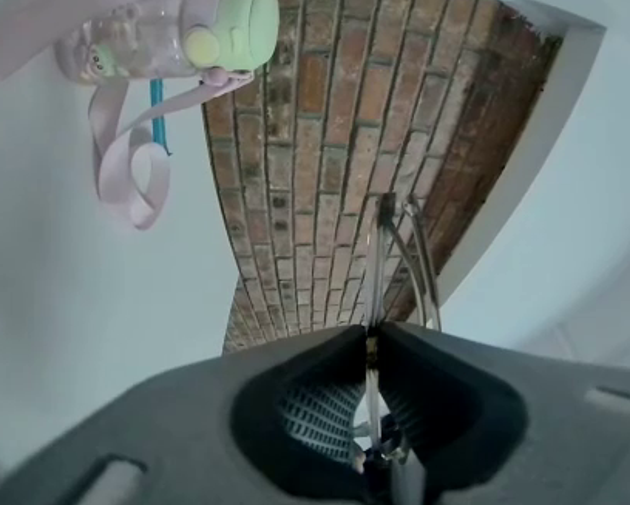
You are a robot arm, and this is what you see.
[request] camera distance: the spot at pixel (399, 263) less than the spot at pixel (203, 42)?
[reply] No.
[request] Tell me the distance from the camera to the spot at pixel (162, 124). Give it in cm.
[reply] 29.4 centimeters.
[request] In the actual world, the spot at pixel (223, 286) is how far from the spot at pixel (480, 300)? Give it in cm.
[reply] 87.2 centimeters.
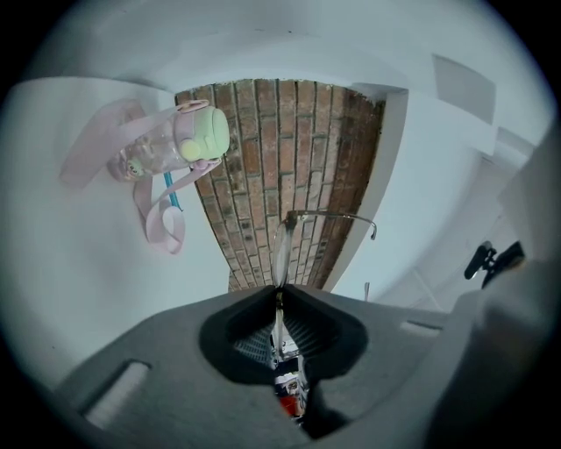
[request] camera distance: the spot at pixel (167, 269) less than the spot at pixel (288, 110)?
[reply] Yes.
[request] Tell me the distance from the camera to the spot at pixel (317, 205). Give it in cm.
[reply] 59.3 centimeters.
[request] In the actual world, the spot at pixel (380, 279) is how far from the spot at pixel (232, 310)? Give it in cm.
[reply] 155.3 centimeters.
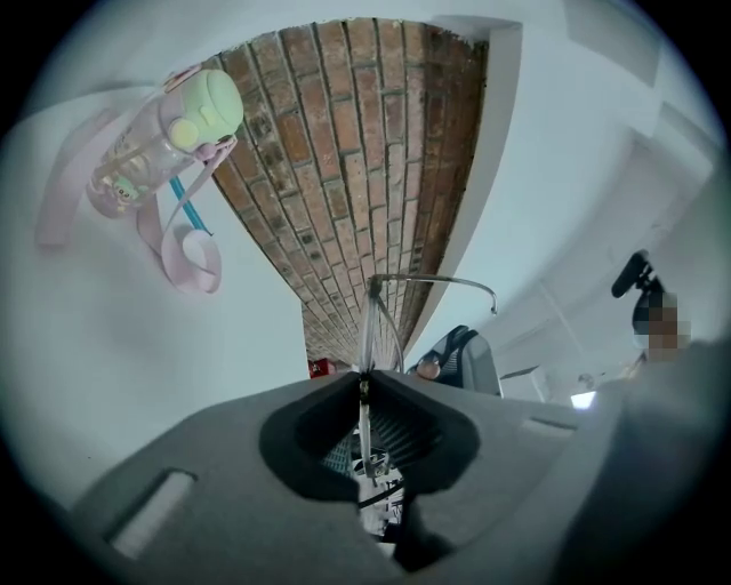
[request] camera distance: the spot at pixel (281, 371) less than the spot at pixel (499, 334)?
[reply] Yes.
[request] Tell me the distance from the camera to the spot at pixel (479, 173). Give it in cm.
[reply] 39.7 centimeters.
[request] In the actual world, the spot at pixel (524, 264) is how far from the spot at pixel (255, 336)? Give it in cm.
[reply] 140.0 centimeters.
